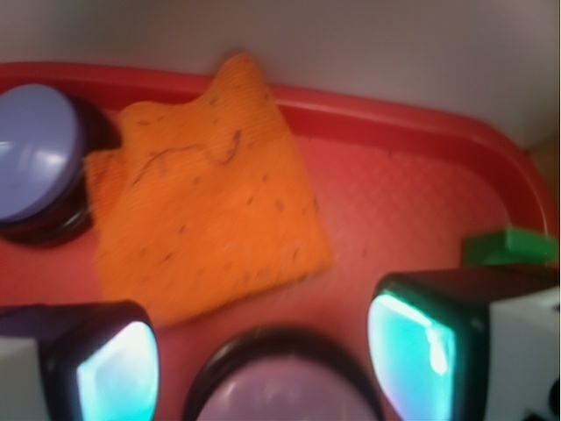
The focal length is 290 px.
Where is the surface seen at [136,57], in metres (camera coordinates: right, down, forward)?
(-0.068, -0.083, 0.146)

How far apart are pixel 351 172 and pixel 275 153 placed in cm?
5.5

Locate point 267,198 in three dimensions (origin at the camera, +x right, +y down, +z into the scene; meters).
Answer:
(0.001, -0.007, 0.122)

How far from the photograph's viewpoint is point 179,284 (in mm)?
122

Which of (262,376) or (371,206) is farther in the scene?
(371,206)

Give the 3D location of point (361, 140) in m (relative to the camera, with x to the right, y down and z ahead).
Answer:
(0.052, -0.041, 0.158)

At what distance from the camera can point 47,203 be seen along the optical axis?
0.121 m

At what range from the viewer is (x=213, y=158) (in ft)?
0.381

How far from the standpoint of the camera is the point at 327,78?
0.470 ft

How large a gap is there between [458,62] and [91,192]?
174 millimetres

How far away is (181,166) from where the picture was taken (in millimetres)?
115

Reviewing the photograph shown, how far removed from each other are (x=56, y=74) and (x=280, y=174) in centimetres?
14.1

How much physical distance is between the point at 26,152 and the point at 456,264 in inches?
8.39

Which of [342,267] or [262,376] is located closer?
[262,376]

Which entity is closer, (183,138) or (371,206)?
(183,138)

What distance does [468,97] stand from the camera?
137 millimetres

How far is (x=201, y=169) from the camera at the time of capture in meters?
0.116

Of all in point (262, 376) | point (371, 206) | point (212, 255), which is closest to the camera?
point (262, 376)

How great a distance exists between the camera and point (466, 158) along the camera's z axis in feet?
0.502

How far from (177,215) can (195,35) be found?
0.278ft

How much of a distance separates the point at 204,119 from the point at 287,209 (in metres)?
0.051

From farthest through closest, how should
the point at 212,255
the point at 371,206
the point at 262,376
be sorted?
the point at 371,206 > the point at 212,255 > the point at 262,376

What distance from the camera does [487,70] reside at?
0.394 feet
